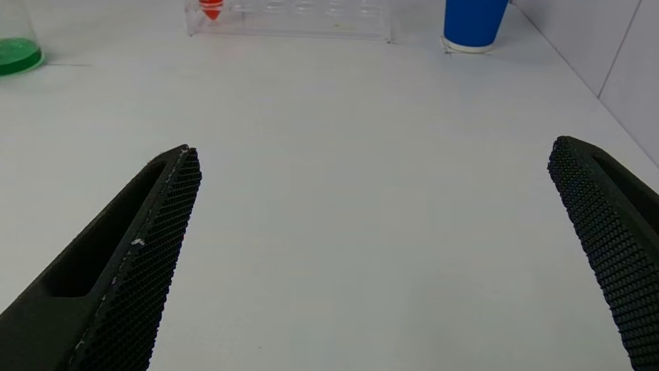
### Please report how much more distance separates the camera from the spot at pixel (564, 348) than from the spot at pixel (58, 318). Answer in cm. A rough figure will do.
roughly 17 centimetres

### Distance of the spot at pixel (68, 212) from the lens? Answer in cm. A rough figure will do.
roughly 31 centimetres

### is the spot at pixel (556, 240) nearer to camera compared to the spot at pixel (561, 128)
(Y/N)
Y

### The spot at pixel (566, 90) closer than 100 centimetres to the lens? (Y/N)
Y

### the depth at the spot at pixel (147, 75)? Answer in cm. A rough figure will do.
roughly 46 centimetres

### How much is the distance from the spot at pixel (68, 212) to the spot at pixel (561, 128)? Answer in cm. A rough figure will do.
roughly 40 centimetres

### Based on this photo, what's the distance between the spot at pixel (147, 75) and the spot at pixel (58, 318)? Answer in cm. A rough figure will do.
roughly 43 centimetres

